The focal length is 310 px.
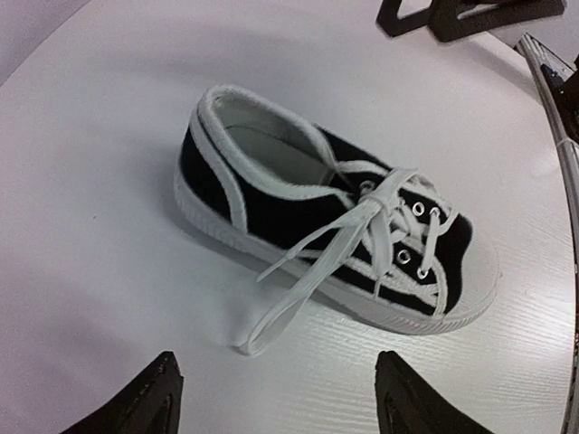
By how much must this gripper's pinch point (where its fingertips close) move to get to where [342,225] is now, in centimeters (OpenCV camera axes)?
(3.2, -4.6, 6.4)

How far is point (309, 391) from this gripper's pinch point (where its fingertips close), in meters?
0.10

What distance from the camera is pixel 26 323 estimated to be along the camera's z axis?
156 mm

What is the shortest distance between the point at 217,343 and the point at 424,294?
5.18 inches

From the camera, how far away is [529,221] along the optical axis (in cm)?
26.0

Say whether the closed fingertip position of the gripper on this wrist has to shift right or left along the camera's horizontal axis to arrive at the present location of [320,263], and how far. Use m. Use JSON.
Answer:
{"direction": "right", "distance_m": 0.022}

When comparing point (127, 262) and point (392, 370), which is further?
point (127, 262)

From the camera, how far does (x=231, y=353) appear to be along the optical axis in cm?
17.7

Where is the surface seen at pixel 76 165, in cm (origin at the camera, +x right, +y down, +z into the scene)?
(-16.2, -3.6, 20.7)

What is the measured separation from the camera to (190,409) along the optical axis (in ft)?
0.52

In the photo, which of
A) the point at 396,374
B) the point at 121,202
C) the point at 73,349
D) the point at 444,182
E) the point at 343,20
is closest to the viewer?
the point at 396,374

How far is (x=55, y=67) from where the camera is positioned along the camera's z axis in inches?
9.55

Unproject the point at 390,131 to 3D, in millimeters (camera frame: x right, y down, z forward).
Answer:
(101, -74, 267)

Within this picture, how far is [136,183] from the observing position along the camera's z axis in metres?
0.21

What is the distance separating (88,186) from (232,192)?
0.414ft

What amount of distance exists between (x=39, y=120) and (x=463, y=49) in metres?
0.55

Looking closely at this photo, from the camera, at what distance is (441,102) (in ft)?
0.99

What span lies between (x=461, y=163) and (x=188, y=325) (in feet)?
0.93

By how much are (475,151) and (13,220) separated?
0.44 meters

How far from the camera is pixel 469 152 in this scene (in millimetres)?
279

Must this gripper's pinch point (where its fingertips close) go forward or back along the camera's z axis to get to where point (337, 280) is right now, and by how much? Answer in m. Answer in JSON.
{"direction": "forward", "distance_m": 0.079}

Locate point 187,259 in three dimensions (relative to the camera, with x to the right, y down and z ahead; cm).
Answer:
(-6.1, 3.2, 19.5)

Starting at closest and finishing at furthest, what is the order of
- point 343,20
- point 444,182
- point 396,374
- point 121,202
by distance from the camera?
1. point 396,374
2. point 121,202
3. point 444,182
4. point 343,20

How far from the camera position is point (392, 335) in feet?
0.64

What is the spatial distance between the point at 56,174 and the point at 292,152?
18.8 centimetres

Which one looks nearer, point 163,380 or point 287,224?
point 163,380

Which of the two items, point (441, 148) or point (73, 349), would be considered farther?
point (441, 148)
